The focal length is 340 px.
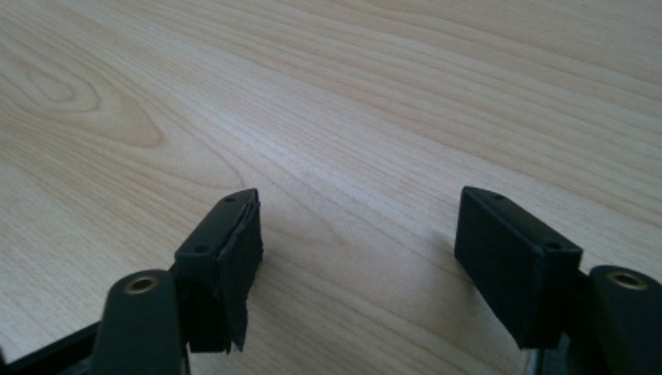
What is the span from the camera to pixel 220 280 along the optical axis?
0.062m

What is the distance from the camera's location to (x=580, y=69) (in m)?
0.149

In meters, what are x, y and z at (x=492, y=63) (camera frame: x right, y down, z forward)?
(0.073, -0.055, 0.151)

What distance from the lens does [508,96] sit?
14.1 cm

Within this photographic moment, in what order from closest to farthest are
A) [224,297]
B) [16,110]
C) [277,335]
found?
1. [224,297]
2. [277,335]
3. [16,110]

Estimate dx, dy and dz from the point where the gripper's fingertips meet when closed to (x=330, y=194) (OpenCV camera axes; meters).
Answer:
(-0.009, -0.004, 0.005)

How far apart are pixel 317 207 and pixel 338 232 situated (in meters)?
0.011

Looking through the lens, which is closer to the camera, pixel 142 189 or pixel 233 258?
pixel 233 258

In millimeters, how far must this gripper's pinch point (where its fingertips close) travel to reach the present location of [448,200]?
32

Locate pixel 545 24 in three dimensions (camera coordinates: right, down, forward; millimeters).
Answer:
(106, -80, 166)

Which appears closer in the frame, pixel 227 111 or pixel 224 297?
pixel 224 297

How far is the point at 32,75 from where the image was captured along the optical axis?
149 mm

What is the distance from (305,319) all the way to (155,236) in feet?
0.182

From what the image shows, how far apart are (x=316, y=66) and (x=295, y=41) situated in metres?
0.020

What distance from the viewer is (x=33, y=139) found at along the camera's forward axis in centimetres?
13.1

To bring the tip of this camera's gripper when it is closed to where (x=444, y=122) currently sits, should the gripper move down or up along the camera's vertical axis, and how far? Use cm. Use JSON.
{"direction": "up", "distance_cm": 3.2}

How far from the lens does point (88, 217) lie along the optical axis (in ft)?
0.370

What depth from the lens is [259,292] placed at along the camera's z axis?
10.1 cm

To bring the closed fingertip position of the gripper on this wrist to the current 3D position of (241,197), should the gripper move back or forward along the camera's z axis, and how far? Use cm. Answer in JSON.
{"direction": "back", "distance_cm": 2.6}

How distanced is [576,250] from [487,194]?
25 millimetres

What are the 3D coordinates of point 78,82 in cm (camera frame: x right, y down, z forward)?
(-11.0, -4.6, 14.7)

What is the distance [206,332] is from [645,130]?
168mm

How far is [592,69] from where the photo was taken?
14.9 centimetres

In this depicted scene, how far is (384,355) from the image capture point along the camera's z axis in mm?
92

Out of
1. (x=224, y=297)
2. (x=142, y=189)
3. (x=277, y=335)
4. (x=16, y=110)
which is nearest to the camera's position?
(x=224, y=297)

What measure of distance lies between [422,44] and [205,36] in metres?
0.104

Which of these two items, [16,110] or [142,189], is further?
[16,110]
